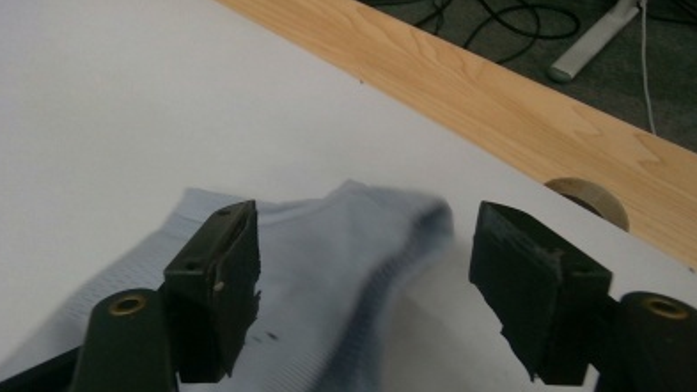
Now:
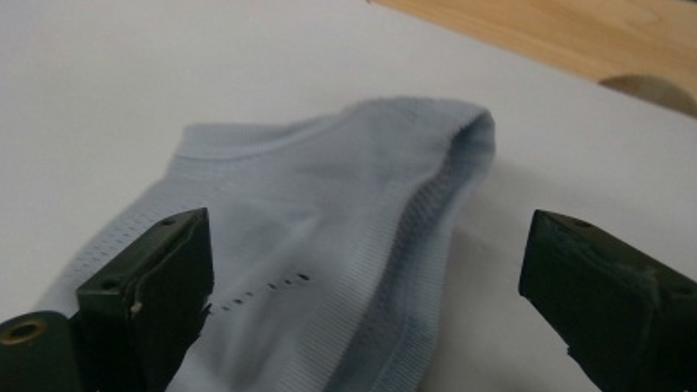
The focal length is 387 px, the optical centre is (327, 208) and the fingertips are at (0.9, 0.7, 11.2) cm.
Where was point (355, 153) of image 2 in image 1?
[332, 229]
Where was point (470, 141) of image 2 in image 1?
[432, 225]
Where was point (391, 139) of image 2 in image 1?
[366, 221]
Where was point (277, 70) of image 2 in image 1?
[271, 137]
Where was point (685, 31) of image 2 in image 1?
[619, 147]
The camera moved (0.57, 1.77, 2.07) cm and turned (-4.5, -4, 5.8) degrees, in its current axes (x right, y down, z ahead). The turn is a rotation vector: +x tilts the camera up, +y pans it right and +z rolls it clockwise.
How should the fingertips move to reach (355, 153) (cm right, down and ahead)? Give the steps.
Match in image 1: (332, 229)
Lens distortion: small
Without the rotation = (332, 229) rotated by (4.5, 4, -5.8) degrees = (360, 197)
Shift in y = 197 - 153 = 44 px
Pixels from centre = 197 - 208 = -11 px
Depth = (focal length × move down - pixels from centre × move ahead) / shift = (387 × 1.77 - (-11) × 2.07) / 44 = (684.99 - (-22.77)) / 44 = 707.76 / 44 = 16.1 cm
Right of the camera = (x - centre x) × depth / focal length = (355 - 327) × 16.1 / 387 = 1.2 cm
Down from the camera = (y - centre y) × depth / focal length = (153 - 208) × 16.1 / 387 = -2.3 cm
Offset = (right, down, depth) - fingertips = (1.2, -2.3, 16.1) - (0.9, 0.7, 11.2) = (0.3, -3.0, 4.9) cm
Between the fingers? no
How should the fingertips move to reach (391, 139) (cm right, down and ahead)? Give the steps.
Match in image 1: (366, 221)
Lens distortion: small
Without the rotation = (366, 221) rotated by (4.5, 4, -5.8) degrees = (393, 185)
Shift in y = 185 - 139 = 46 px
Pixels from centre = 185 - 208 = -23 px
Depth = (focal length × move down - pixels from centre × move ahead) / shift = (387 × 1.77 - (-23) × 2.07) / 46 = (684.99 - (-47.61)) / 46 = 732.6 / 46 = 15.9 cm
Right of the camera = (x - centre x) × depth / focal length = (391 - 327) × 15.9 / 387 = 2.6 cm
Down from the camera = (y - centre y) × depth / focal length = (139 - 208) × 15.9 / 387 = -2.8 cm
Offset = (right, down, depth) - fingertips = (2.6, -2.8, 15.9) - (0.9, 0.7, 11.2) = (1.7, -3.5, 4.7) cm
Between the fingers? no
